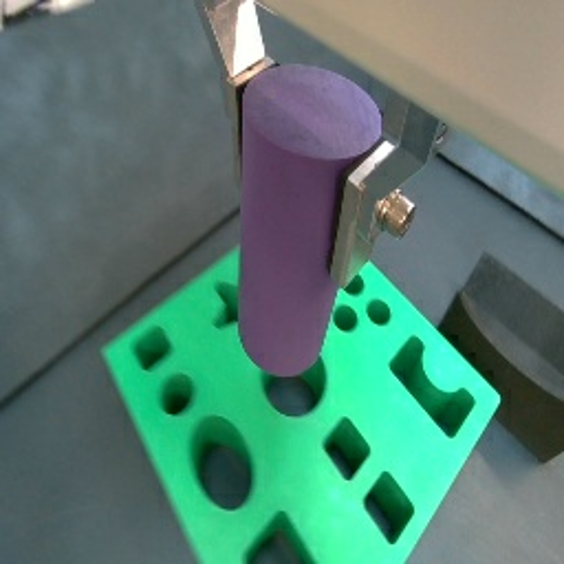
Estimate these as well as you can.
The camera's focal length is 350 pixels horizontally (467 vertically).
Q1. Give an estimate of the distance between the green block at (210, 386) and the cylinder at (294, 223).
A1. Estimated: 167 millimetres.

Q2. Is point (461, 338) further away from the camera than the cylinder at (294, 223)?
A2. Yes

Q3. Give me the depth of point (278, 384).
A3. 313 millimetres or so.

Q4. Say the depth of the green block at (210, 386).
A4. 260 millimetres, roughly.

